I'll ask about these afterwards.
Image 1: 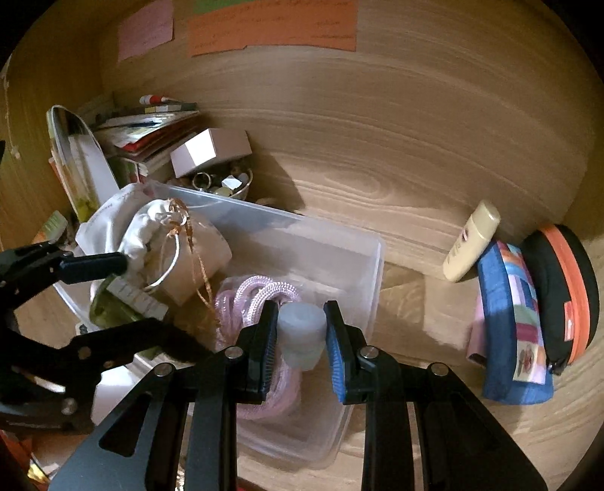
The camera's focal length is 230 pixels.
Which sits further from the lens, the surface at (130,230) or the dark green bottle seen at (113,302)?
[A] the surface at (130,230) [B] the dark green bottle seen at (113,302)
[A]

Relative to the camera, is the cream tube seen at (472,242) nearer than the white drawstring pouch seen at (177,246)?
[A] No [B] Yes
[A]

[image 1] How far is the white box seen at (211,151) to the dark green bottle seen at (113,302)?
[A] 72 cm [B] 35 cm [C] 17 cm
[C]

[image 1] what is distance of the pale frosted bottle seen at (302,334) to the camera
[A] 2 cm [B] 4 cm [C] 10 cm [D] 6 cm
[C]

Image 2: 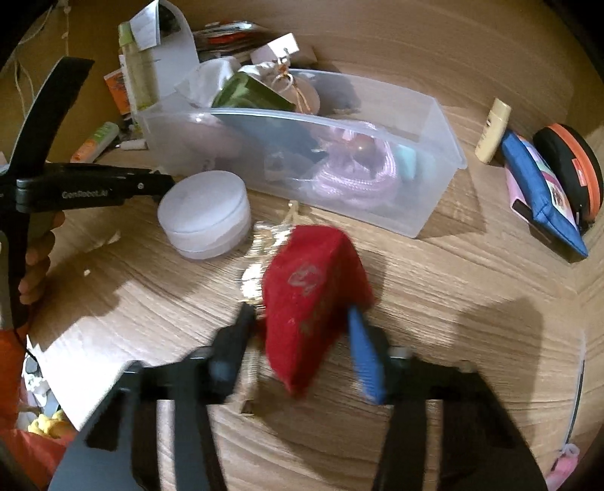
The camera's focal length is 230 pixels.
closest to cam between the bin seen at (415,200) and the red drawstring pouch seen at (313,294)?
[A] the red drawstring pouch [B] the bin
[A]

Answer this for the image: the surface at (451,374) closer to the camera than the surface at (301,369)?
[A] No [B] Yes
[B]

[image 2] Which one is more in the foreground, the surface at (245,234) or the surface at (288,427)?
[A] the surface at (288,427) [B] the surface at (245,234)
[A]

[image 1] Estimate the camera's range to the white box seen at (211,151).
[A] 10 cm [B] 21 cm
[B]

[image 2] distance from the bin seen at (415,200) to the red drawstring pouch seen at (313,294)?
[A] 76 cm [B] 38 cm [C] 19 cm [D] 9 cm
[D]

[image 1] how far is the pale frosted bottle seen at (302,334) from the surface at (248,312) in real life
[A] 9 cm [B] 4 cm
[A]

